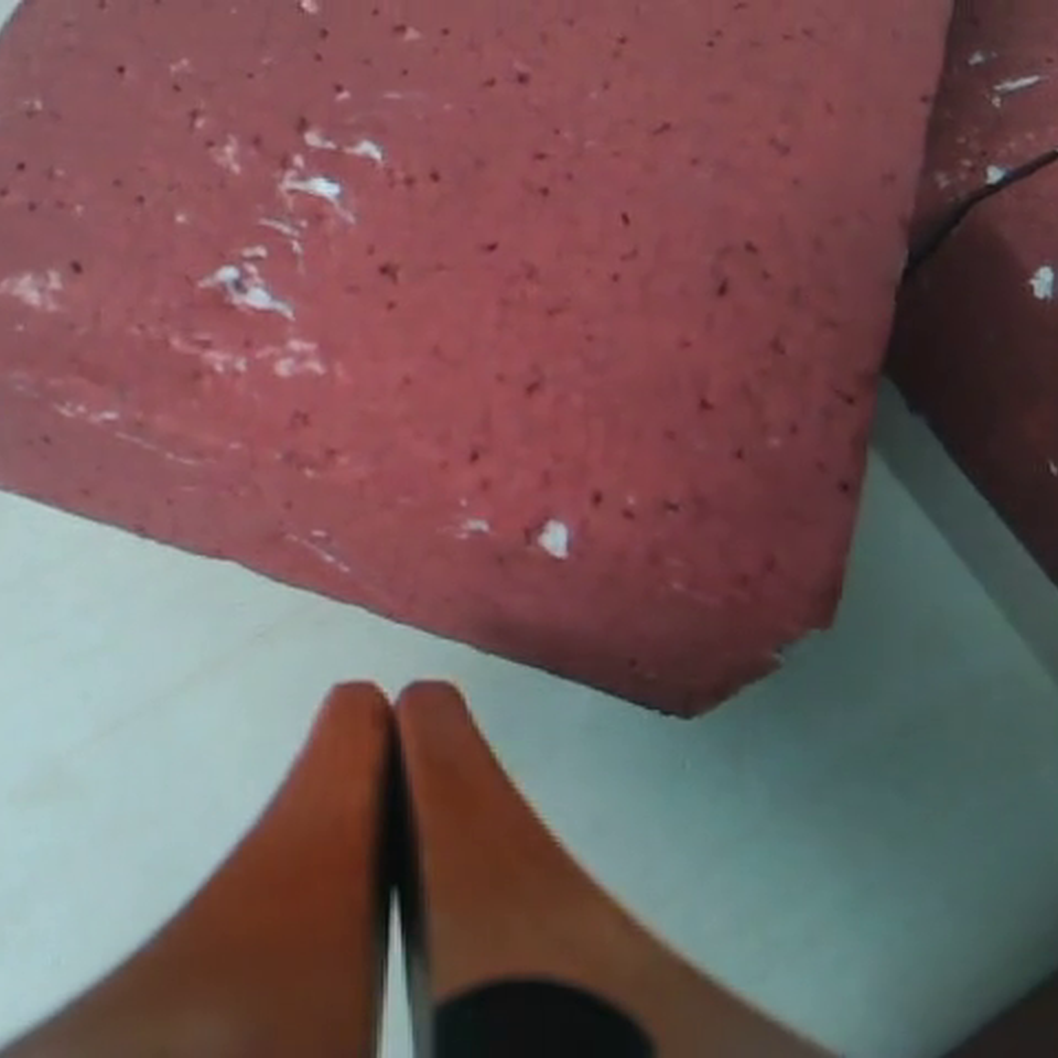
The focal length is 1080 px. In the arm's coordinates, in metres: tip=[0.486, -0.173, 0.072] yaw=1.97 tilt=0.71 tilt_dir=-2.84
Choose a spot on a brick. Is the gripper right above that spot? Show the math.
Brick: pixel (468, 320)
Where the gripper would land: (347, 815)
Offset right in the image ~ 0.008 m
Offset up in the image ~ 0.052 m
Image right, in the arm's axes = (cos(yaw), sin(yaw)) = (cos(1.97), sin(1.97)) = (-0.389, 0.921)
Image up, in the arm's axes = (-sin(yaw), cos(yaw)) = (-0.921, -0.389)
Move = offset right * image right + offset up * image up = 0.008 * (-0.389, 0.921) + 0.052 * (-0.921, -0.389) = (-0.051, -0.013) m
Goal = tip + move = (0.486, -0.173) + (-0.051, -0.013) = (0.435, -0.186) m
Length of the move = sqrt((-0.051)**2 + (-0.013)**2) = 0.053 m
Lined up (within 0.02 m)? 0.053 >= 0.02, so no
